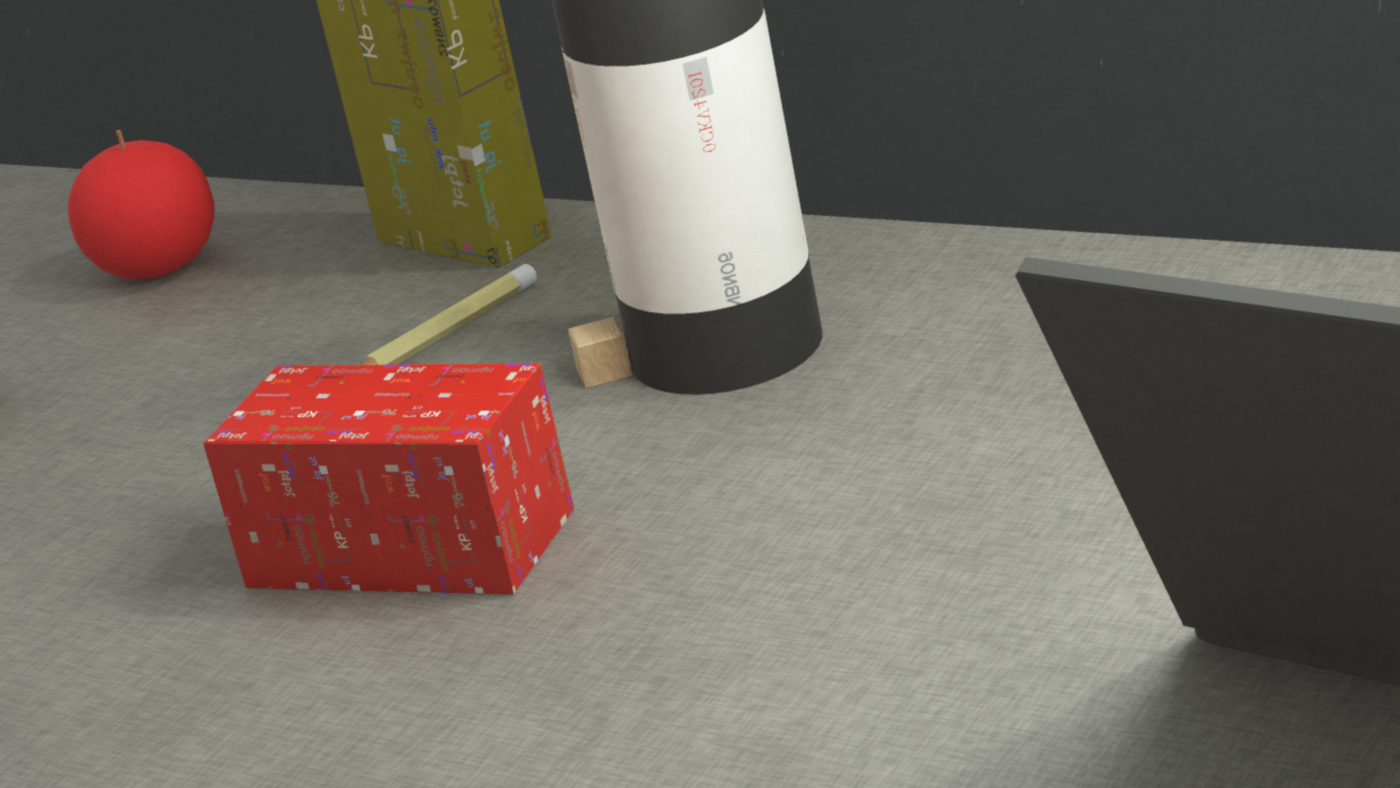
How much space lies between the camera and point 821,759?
0.99 metres

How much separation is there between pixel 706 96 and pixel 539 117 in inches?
21.33

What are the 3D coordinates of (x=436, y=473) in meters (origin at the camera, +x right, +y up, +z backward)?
(-0.102, -0.031, -1.113)

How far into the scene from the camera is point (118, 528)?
1.25 meters

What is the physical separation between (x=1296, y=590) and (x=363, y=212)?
70.6 centimetres

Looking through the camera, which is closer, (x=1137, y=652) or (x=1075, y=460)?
(x=1137, y=652)

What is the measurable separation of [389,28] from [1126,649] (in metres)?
0.55

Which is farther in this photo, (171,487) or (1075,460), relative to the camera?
(171,487)

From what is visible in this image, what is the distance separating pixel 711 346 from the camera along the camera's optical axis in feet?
4.09

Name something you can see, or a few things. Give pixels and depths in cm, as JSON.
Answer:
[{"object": "block", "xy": [600, 352], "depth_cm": 127.7}]

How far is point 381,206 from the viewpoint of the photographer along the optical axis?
1467 millimetres

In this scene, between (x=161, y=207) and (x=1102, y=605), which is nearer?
(x=1102, y=605)

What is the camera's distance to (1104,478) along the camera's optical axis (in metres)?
1.13

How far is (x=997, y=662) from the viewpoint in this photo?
1023 mm

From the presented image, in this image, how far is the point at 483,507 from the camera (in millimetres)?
1113

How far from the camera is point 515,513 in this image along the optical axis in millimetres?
1131

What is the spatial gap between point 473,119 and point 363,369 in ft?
0.82

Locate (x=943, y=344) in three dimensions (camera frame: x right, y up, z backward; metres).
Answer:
(0.107, 0.022, -1.258)
